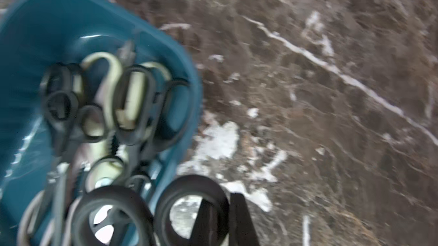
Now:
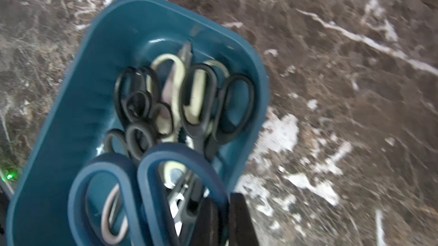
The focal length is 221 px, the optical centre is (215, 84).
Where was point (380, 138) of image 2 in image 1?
[311, 148]
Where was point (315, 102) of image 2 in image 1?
[255, 110]
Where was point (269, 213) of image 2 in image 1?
hidden
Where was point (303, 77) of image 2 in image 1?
[245, 85]
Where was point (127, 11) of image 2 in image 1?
[52, 1]
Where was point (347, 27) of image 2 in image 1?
[289, 38]
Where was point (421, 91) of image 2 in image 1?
[350, 105]
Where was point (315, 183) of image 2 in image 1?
[250, 190]
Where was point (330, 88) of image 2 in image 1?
[270, 98]
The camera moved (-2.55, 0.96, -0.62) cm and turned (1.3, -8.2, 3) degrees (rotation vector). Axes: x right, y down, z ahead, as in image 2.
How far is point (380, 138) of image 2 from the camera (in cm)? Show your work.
In image 1: (311, 148)
Lens distortion: small
Corrected for the turn = (311, 148) rotated by (-1.3, 8.2, -3) degrees = (356, 152)
Parallax in x = 356 - 380 = -24 px
Pixels from centre = 356 - 215 = 141 px
Depth = (focal length · move right - pixels from centre · move ahead) / parallax = (221 · (-2.55) - 141 · (-0.62)) / (-24) = (-563.55 - (-87.42)) / (-24) = -476.13 / (-24) = 19.8 cm
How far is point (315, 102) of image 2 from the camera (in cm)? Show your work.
In image 1: (255, 110)
Lens distortion: small
Corrected for the turn = (255, 110) rotated by (-1.3, 8.2, -3) degrees = (290, 113)
Parallax in x = 290 - 315 = -25 px
Pixels from centre = 290 - 215 = 75 px
Depth = (focal length · move right - pixels from centre · move ahead) / parallax = (221 · (-2.55) - 75 · (-0.62)) / (-25) = (-563.55 - (-46.5)) / (-25) = -517.05 / (-25) = 20.7 cm
